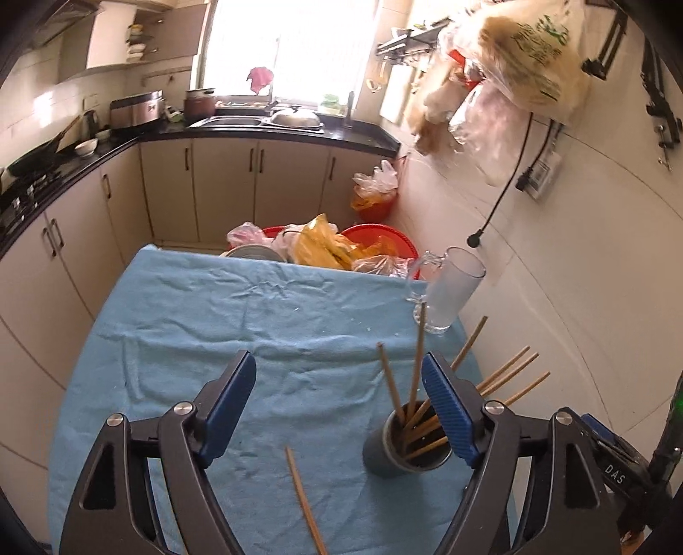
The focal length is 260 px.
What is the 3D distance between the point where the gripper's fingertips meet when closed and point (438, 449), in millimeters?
215

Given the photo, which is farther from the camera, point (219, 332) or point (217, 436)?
point (219, 332)

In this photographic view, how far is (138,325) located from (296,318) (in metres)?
0.28

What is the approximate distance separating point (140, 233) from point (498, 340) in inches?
70.83

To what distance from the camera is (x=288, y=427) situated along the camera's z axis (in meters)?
0.30

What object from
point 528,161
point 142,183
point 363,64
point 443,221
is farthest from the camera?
point 363,64

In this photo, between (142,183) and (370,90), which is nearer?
(142,183)

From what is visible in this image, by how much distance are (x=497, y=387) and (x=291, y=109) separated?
61.72 inches

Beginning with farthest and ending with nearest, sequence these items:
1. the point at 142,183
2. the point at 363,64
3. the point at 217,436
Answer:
1. the point at 363,64
2. the point at 142,183
3. the point at 217,436

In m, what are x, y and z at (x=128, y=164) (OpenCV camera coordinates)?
(-1.119, -0.635, 0.940)

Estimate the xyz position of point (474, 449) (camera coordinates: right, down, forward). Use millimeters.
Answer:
(42, 52, 63)

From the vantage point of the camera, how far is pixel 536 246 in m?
0.43

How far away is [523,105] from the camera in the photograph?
1.054ft

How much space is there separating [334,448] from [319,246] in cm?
61.3

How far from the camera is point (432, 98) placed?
0.64 meters

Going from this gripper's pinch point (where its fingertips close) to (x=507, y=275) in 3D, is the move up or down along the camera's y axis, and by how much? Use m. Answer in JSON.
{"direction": "up", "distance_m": 0.056}

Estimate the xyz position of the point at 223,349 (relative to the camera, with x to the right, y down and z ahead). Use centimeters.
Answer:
(-17.3, 9.6, 35.7)

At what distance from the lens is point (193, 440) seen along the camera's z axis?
63 millimetres

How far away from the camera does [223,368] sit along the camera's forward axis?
336mm

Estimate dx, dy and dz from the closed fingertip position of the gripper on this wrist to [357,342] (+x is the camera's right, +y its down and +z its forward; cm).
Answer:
(3.0, 5.9, 29.0)

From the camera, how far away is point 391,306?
0.51 m

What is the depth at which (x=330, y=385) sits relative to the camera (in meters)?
0.36

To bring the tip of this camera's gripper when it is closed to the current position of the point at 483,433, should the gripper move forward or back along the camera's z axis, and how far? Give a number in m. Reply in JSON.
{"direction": "back", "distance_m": 0.064}

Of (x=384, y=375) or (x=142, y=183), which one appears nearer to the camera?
(x=384, y=375)

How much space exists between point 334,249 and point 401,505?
0.72 meters

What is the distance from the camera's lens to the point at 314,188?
1.34m

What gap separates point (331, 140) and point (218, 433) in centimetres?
133.5
